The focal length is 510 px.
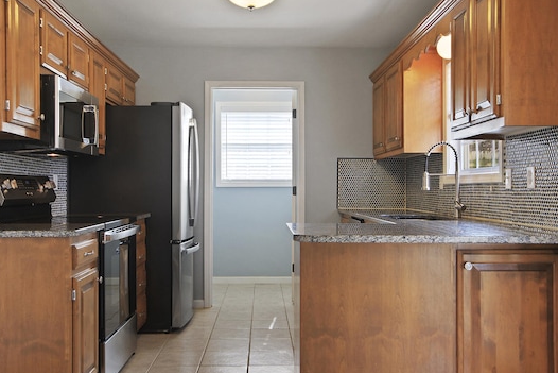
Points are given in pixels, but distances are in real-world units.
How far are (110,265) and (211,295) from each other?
6.59ft

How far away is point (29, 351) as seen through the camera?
2347mm

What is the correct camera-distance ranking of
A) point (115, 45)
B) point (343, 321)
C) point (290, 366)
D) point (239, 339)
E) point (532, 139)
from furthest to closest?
point (115, 45) > point (239, 339) > point (290, 366) > point (532, 139) > point (343, 321)

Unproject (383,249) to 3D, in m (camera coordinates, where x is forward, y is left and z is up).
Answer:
(2.15, -0.44, -0.26)

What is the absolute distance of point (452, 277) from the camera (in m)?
2.16

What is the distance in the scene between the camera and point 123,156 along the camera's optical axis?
3925 millimetres

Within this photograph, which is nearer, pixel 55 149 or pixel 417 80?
pixel 55 149

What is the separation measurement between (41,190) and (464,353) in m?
2.71

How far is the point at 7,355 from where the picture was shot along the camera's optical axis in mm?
2339

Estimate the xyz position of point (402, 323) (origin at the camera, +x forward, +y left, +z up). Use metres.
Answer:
(2.16, -0.52, -0.58)

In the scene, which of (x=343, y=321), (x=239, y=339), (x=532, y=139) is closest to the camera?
(x=343, y=321)

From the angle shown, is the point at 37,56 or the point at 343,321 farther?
the point at 37,56

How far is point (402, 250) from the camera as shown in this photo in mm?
2156

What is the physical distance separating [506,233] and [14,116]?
7.73ft

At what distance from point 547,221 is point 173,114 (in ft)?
8.83

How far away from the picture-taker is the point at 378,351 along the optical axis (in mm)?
2154

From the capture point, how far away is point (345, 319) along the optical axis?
2154 millimetres

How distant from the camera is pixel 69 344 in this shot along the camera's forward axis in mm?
2371

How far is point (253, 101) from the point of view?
5.97 m

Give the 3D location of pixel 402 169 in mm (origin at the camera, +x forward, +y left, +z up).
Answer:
(4899, -1190, 164)

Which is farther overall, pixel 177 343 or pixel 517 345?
pixel 177 343

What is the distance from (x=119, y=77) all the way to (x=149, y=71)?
601mm

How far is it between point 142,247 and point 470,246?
2.50m
